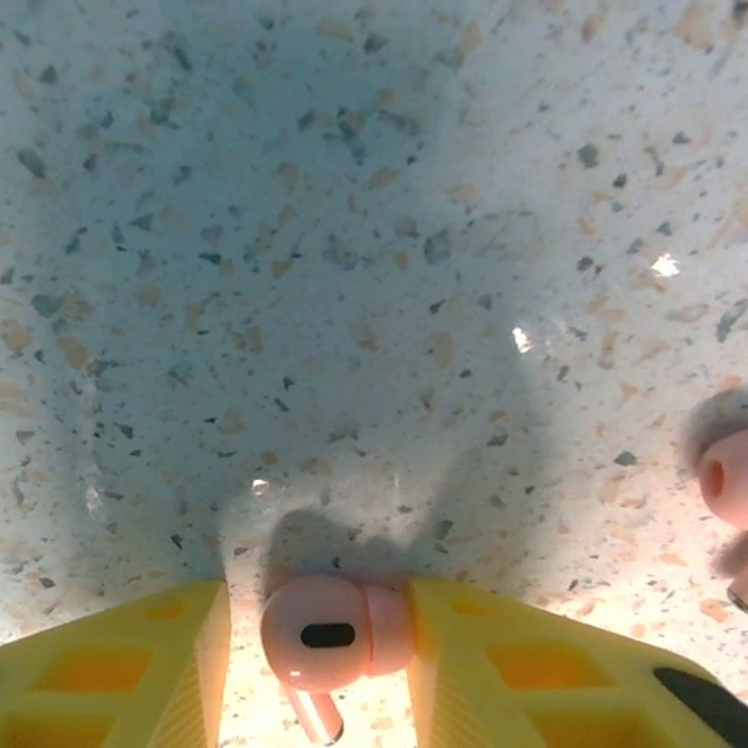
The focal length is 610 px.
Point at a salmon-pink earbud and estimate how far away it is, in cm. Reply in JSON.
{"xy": [332, 631], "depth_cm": 8.2}
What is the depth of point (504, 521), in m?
0.086
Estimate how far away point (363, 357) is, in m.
0.074
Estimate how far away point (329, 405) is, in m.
0.077
